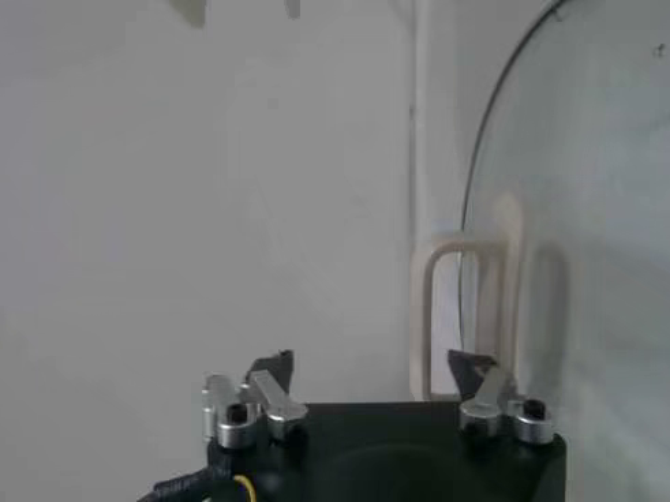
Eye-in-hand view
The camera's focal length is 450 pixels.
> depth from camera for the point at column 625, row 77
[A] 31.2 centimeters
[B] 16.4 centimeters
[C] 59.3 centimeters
B
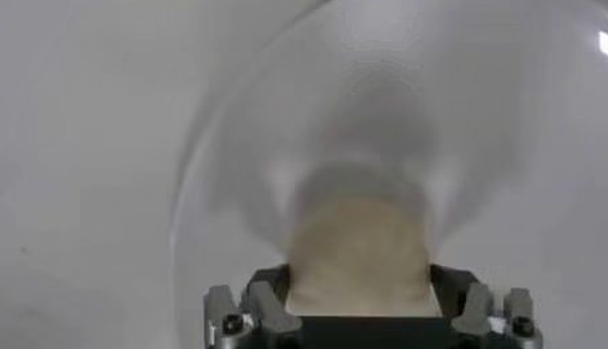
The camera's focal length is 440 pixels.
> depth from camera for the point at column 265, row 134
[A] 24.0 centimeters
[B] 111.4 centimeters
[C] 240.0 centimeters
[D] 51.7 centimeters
A
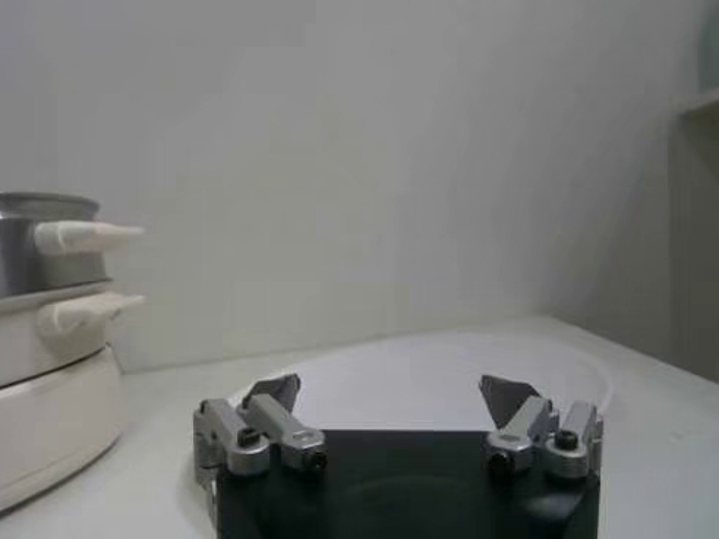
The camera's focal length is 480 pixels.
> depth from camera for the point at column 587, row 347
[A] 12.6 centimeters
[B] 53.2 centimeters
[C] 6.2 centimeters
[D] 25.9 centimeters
B
